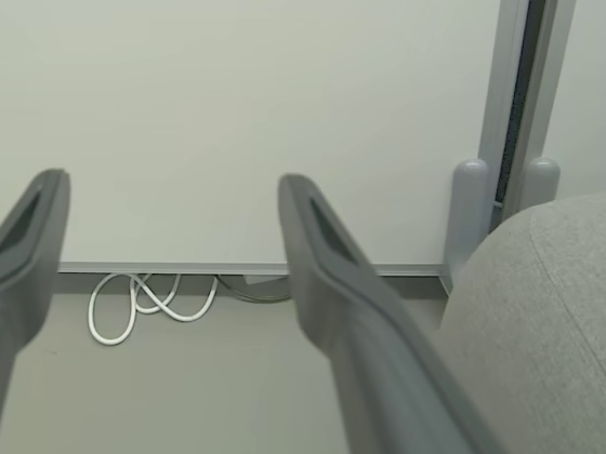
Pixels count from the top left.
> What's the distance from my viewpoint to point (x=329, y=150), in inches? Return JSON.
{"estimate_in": 27.2}
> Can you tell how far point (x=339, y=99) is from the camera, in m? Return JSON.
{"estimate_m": 0.651}
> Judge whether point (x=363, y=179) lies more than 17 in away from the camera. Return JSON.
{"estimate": true}
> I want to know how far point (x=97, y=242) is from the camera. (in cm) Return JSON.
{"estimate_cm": 75.8}
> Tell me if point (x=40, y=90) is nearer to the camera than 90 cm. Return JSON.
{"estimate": true}
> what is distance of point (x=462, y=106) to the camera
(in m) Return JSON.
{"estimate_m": 0.667}
